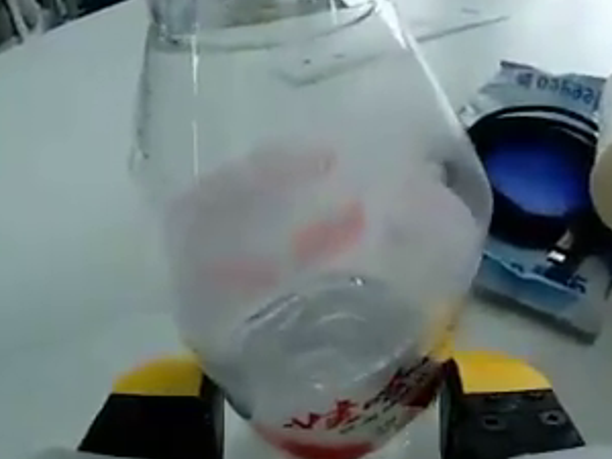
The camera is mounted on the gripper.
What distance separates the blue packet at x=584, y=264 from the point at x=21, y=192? 38.3 centimeters
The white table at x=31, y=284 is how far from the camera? 22.5 centimeters
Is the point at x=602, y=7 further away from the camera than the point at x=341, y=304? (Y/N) Y
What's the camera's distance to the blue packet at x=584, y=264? 17.5 centimeters
